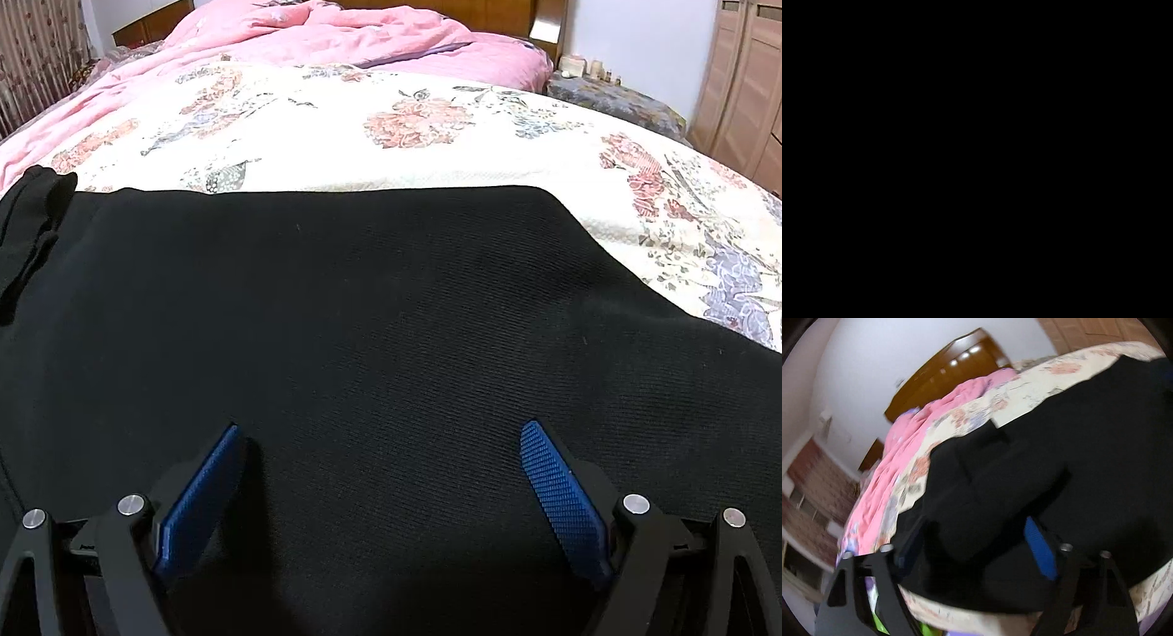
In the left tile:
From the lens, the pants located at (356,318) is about 142 mm away.
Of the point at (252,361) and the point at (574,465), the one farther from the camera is the point at (252,361).
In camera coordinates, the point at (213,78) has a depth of 480 mm.
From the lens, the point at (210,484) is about 82 mm away.
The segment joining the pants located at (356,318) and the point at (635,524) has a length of 113 mm.
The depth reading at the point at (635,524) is 59 mm.
